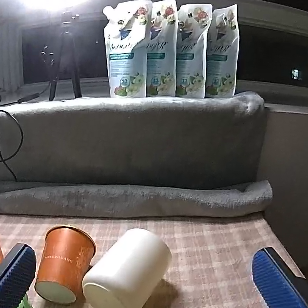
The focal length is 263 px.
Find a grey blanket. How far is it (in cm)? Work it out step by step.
Pixel: (86, 143)
Edges: (84, 216), (85, 97)
Apparent size = √((85 − 84)² + (216 − 97)²) = 119 px
Real size ≈ 21.9 cm
Depth = focal length × real size ÷ apparent size = 263 × 21.9 ÷ 119 = 48.4 cm
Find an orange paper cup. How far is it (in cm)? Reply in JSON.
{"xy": [64, 264], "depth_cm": 28.1}
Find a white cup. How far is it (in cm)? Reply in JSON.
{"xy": [128, 279], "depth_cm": 24.9}
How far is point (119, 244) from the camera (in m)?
0.296
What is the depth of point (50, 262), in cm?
27.9
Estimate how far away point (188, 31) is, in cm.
51.0
